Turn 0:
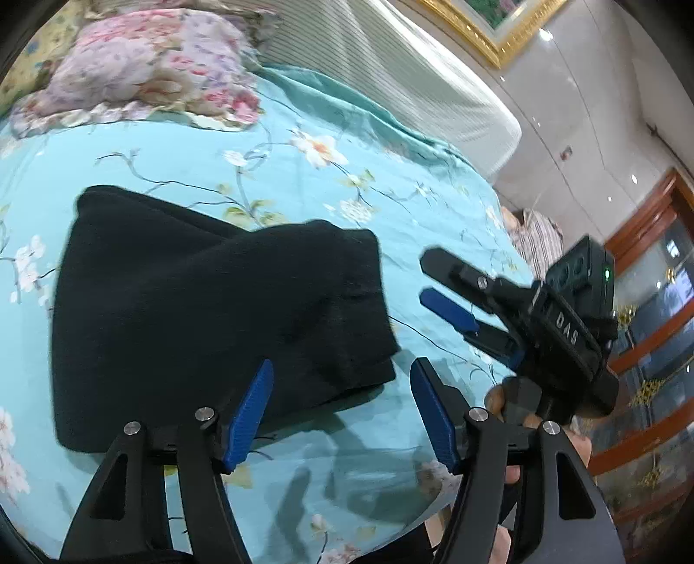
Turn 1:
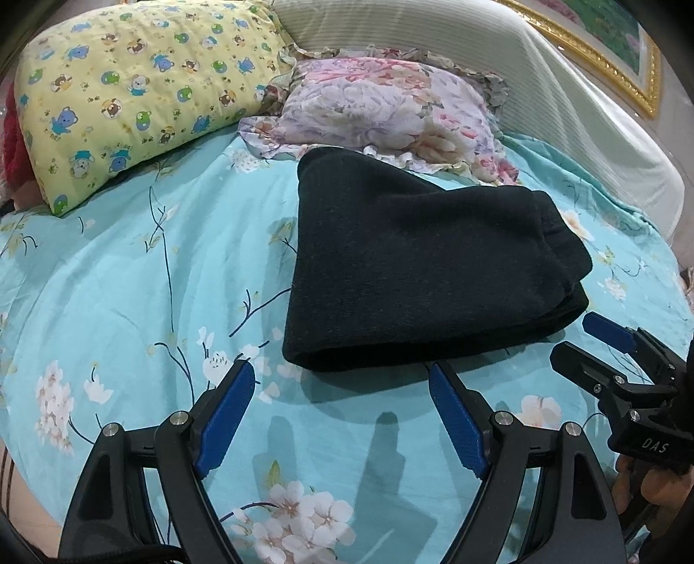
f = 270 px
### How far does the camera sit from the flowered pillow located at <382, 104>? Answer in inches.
13.1 inches

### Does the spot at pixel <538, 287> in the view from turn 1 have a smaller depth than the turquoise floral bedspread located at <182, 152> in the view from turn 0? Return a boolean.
true

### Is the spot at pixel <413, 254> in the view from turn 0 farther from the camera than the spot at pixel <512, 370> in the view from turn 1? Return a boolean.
true

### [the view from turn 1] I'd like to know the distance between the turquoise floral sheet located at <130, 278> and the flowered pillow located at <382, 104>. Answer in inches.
15.6 inches

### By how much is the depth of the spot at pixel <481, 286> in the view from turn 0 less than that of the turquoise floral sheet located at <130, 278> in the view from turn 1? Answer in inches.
1.5 inches

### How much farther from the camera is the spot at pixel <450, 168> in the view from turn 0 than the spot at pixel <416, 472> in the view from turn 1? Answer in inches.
20.2 inches

